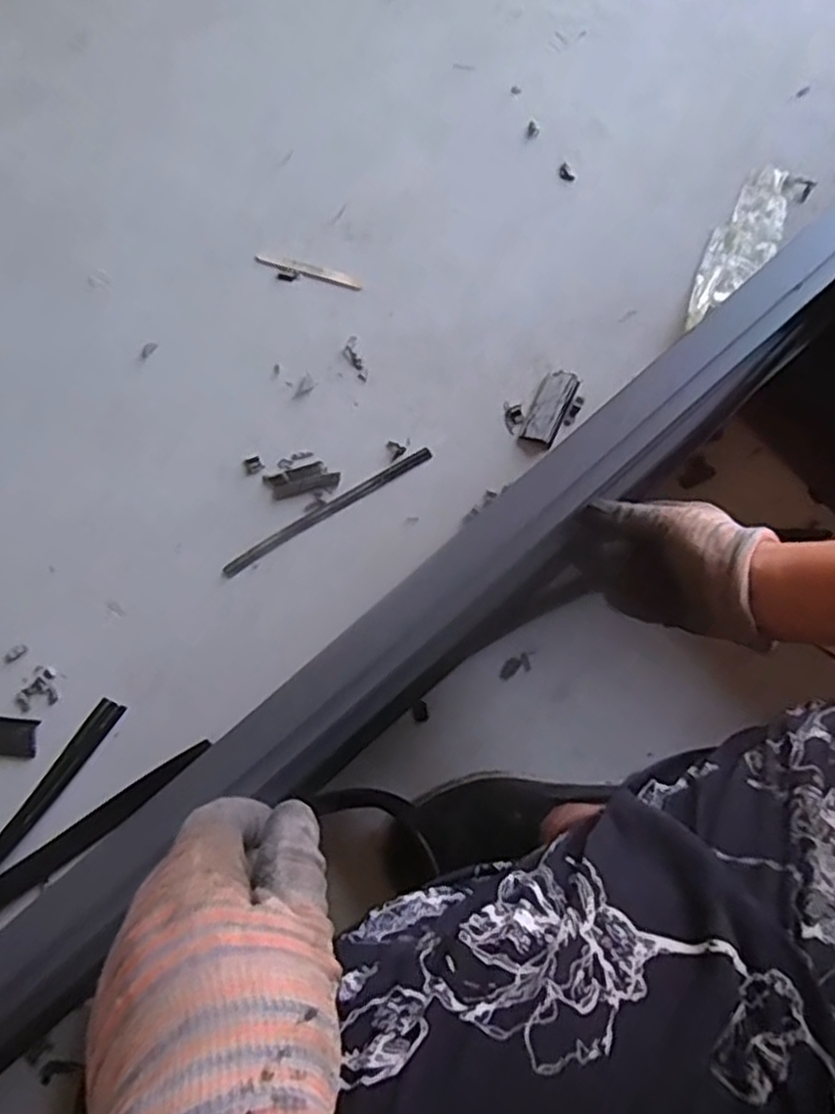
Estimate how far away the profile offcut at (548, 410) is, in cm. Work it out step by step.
Opposite edges: (567, 371), (531, 445)
Actual size ~ 7.8 cm
Size in the image = sqrt((567 - 531)**2 + (445 - 371)**2) = 82 px
Focal length ~ 740 px
Depth = focal length * actual size / size in the image = 740 * 7.8 / 82 = 70.4 cm
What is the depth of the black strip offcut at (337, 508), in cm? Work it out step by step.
Opposite edges: (221, 574), (430, 449)
Actual size ~ 22.7 cm
Size in the image = sqrt((430 - 221)**2 + (574 - 449)**2) = 244 px
Depth = focal length * actual size / size in the image = 740 * 22.7 / 244 = 68.8 cm
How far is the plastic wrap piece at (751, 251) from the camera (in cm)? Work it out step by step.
Opposite edges: (789, 171), (688, 331)
Actual size ~ 18.8 cm
Size in the image = sqrt((789 - 688)**2 + (331 - 171)**2) = 189 px
Depth = focal length * actual size / size in the image = 740 * 18.8 / 189 = 73.6 cm
